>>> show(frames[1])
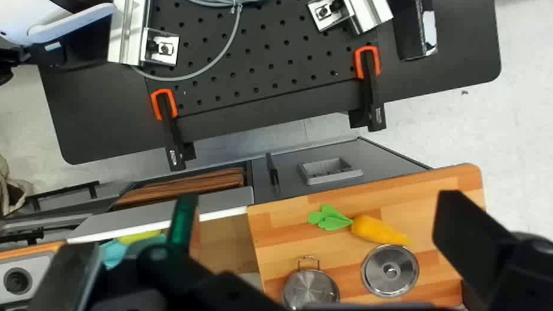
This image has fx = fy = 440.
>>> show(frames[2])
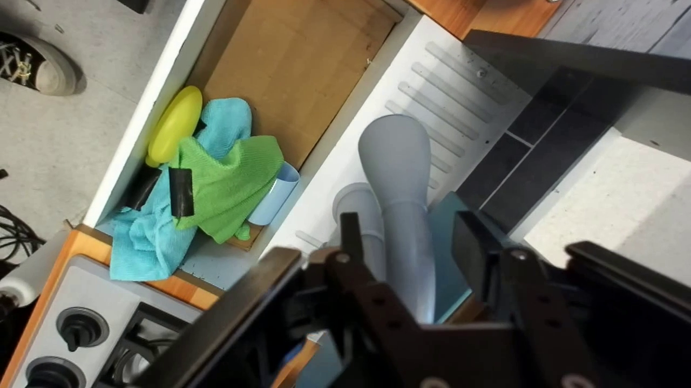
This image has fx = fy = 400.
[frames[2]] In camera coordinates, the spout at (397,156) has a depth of 18.6 cm.
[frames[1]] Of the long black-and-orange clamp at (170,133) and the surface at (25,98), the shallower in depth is the long black-and-orange clamp at (170,133).
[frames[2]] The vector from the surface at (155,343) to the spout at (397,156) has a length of 34.2 cm.
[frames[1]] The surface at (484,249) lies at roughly 13.4 cm from the camera.
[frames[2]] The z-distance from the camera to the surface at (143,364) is 41.5 cm.
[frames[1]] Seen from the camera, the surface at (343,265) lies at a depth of 74.5 cm.
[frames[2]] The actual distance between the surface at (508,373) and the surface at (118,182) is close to 39.6 cm.
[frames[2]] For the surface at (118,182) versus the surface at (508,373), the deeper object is the surface at (118,182).
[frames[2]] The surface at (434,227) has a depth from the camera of 28.8 cm.
